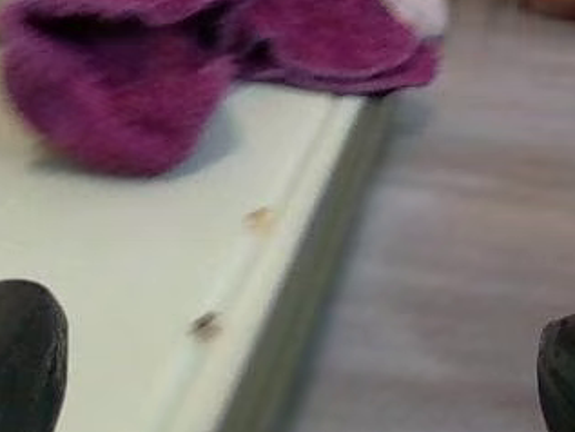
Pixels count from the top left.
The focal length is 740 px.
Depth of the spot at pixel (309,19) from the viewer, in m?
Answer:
0.318 m, roughly.
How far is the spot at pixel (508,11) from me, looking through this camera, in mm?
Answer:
It's roughly 510 mm from the lens.
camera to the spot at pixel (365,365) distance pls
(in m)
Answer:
0.201 m.
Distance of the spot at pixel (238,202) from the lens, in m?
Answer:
Its depth is about 0.230 m.
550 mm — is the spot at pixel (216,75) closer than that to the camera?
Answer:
yes
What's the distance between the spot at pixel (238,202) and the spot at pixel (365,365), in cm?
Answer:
Roughly 6.5 cm in a straight line.
